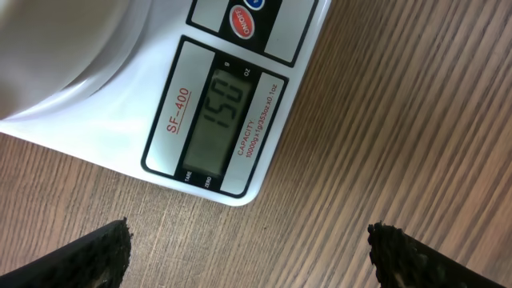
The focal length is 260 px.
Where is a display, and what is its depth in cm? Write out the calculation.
Pixel: (226, 98)
Endpoints: (201, 172), (234, 76)
Span in the image = √((234 − 201)² + (172 − 76)²) = 102 px
Real span ≈ 5.1 cm
Depth = focal length × real span ÷ span in the image = 260 × 5.1 ÷ 102 = 13.0 cm
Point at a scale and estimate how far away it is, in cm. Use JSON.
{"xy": [178, 125], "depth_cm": 12.7}
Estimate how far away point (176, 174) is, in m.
0.131
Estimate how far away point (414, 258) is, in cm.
7.4
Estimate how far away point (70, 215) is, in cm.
15.2
